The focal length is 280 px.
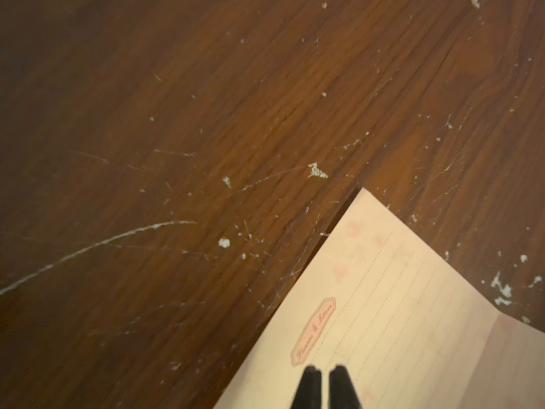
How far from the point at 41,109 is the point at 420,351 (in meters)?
0.205

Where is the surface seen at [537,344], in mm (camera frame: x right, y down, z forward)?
(141, 70, 131)

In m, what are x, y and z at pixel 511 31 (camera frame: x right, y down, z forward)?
(0.170, -0.116, 0.173)

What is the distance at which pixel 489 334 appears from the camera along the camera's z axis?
0.143 m

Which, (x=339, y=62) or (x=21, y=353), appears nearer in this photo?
(x=21, y=353)

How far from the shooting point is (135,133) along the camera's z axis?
0.141 metres

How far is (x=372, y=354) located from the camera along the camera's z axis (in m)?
0.136

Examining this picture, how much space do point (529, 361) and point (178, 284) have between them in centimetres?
17.8

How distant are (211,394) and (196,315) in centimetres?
3.1

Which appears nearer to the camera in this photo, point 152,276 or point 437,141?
point 152,276

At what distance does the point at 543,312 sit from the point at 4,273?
26.7cm

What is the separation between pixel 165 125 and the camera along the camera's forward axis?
0.469ft

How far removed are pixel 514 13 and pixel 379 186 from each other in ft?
0.557

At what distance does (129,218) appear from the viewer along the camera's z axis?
0.137 metres

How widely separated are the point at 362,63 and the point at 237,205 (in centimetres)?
10.5

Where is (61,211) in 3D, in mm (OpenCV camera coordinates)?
(-85, 2, 135)

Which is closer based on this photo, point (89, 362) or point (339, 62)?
point (89, 362)

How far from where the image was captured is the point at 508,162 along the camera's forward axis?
159 millimetres

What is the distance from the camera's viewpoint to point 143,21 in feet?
0.486

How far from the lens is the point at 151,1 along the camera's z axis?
0.150m

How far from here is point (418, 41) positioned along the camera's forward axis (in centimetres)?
16.4
